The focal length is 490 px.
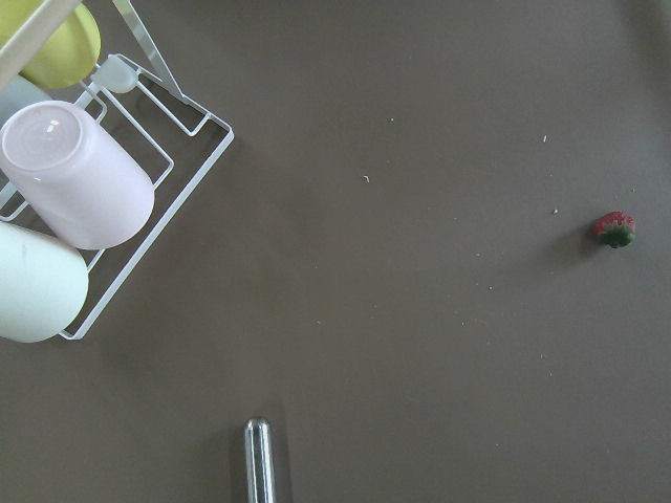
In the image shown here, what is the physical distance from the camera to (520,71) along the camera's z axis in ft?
1.555

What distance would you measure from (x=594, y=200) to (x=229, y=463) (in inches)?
15.80

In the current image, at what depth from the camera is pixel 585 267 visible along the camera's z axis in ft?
1.455

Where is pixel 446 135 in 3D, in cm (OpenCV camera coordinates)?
(10.3, -11.2, 45.9)

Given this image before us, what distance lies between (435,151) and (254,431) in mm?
294

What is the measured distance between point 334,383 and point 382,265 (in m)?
0.110

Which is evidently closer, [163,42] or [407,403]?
[407,403]

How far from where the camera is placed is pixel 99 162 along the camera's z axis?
28.8 centimetres

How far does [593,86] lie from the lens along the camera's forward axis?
0.475 metres

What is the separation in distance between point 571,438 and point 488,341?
0.108 metres

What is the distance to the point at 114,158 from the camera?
30.4 centimetres

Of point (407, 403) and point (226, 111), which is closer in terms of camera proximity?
point (407, 403)

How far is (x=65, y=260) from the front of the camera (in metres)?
0.320

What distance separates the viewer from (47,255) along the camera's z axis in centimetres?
30.5

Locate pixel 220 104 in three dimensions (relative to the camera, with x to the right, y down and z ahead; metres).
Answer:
(-0.107, -0.140, 0.454)

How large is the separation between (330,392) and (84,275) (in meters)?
0.213

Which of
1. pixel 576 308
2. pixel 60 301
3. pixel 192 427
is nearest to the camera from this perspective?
pixel 60 301

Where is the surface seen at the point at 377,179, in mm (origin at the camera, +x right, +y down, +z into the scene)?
(39, -69, 449)

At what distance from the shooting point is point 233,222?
1.429 ft

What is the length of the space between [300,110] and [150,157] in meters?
0.143

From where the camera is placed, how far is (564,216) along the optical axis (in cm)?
45.1

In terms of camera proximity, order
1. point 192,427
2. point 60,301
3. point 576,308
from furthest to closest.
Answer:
point 576,308 > point 192,427 > point 60,301

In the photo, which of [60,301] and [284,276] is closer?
[60,301]
